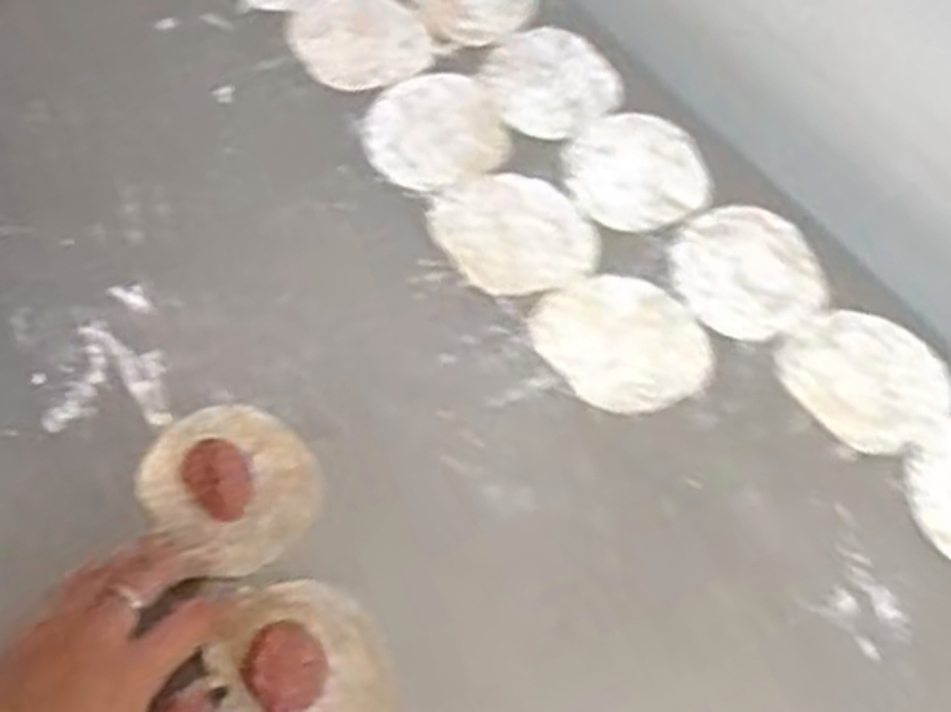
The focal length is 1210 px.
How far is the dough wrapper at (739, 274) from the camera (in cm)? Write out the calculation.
Edges: (669, 273), (825, 273)
Real size ≈ 8.7 cm
Apparent size = 825 − 669 = 156 px
Distance from the camera = focal length × real size ÷ apparent size = 1210 × 8.7 ÷ 156 = 67.5 cm
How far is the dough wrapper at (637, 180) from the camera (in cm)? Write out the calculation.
Edges: (563, 174), (709, 175)
Real size ≈ 8.6 cm
Apparent size = √((709 − 563)² + (175 − 174)²) = 146 px
Distance from the camera = focal length × real size ÷ apparent size = 1210 × 8.6 ÷ 146 = 71.3 cm
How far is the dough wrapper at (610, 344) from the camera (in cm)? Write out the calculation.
Edges: (531, 344), (712, 344)
Real size ≈ 9.6 cm
Apparent size = 712 − 531 = 181 px
Distance from the camera = focal length × real size ÷ apparent size = 1210 × 9.6 ÷ 181 = 64.2 cm
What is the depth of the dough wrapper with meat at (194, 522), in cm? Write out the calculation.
Edges: (169, 424), (291, 546)
Real size ≈ 8.3 cm
Apparent size = √((291 − 169)² + (546 − 424)²) = 173 px
Distance from the camera = focal length × real size ÷ apparent size = 1210 × 8.3 ÷ 173 = 58.1 cm
